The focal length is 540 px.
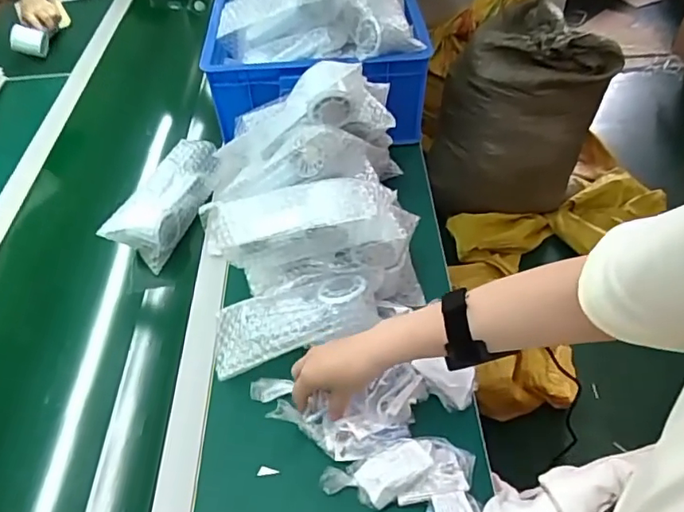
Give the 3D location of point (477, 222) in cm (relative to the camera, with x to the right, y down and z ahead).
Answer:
(41.8, -10.4, 167.3)

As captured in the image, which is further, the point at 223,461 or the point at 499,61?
the point at 499,61

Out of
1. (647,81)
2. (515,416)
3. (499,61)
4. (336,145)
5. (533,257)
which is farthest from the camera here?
(647,81)

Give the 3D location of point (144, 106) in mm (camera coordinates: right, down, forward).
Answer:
(-637, -483, 1749)

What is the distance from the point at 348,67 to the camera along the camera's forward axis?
0.628m

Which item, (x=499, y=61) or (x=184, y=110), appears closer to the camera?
(x=499, y=61)

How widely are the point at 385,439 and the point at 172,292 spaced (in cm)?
40.2

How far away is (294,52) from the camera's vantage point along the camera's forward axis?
0.809 meters

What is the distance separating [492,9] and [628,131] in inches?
34.34

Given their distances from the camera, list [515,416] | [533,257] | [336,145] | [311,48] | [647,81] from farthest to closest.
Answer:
[647,81]
[533,257]
[515,416]
[311,48]
[336,145]

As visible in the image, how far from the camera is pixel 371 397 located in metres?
0.564

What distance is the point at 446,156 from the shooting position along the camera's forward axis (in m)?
1.626

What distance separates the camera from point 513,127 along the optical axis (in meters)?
1.553

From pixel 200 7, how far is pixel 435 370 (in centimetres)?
116.2

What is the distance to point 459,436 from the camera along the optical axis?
57.4cm

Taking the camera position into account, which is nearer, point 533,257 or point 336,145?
point 336,145

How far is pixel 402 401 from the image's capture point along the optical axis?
1.887 feet

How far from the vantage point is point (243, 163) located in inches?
28.67

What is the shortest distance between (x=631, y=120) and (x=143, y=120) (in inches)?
73.00

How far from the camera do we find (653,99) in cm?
221.6

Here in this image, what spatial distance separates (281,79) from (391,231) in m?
0.345

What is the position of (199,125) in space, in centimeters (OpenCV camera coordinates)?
(-50.0, -45.8, 189.9)

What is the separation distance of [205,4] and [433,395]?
1.177 meters
